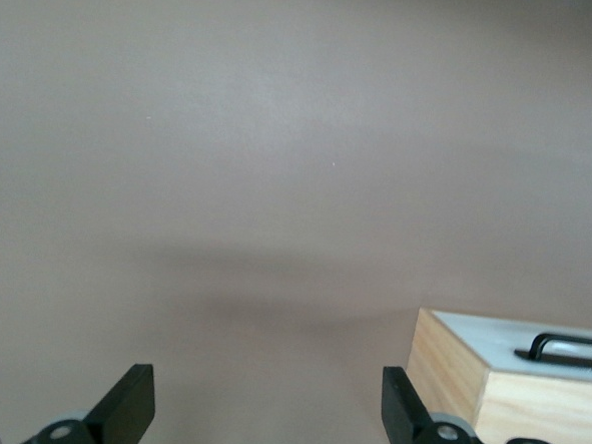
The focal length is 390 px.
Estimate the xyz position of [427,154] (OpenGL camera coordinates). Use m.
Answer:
(0.198, 0.101, -0.586)

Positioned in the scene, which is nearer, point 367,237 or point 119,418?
point 119,418

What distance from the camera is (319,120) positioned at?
22.36 inches

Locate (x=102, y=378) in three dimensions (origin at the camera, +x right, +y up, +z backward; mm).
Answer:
(-305, -247, -602)

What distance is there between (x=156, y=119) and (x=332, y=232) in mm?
303

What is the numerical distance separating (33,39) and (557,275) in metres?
0.86

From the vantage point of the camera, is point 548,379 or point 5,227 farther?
point 5,227

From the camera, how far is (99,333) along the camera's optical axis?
0.59 metres

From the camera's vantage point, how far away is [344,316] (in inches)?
24.16

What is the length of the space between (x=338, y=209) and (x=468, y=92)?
0.26 metres

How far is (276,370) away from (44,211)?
0.42m

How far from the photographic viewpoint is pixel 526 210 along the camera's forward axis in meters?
0.61

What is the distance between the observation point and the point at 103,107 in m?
0.55

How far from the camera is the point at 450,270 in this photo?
2.015 ft

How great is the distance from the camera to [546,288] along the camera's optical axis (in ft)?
2.06

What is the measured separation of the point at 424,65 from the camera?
566 mm

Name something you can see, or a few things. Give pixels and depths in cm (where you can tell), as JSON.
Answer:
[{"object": "box", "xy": [491, 385], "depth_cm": 42.5}, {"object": "handle", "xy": [571, 338]}]

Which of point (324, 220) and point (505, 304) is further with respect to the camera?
point (505, 304)
